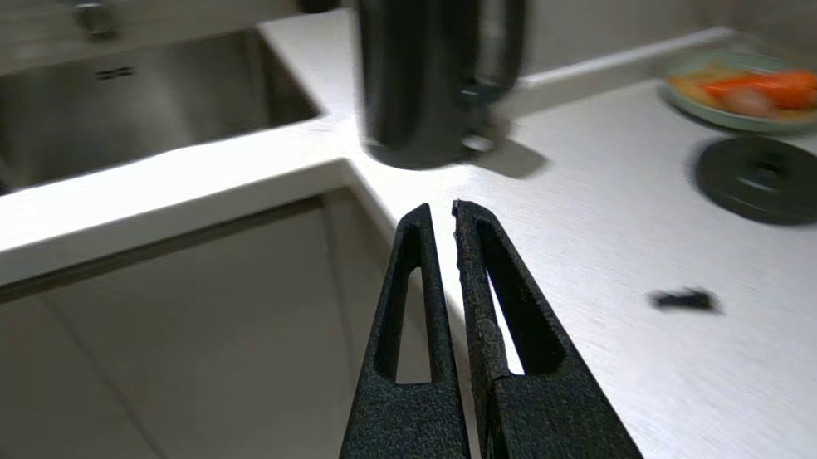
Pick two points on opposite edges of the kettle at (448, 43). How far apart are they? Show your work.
Physical size ≈ 16.0 cm
Endpoints: (360, 53), (524, 35)
Size in pixels = √((524 - 360)² + (53 - 35)²) = 165 px
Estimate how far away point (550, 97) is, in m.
0.67
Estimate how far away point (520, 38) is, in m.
0.47
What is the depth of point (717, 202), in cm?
52.3
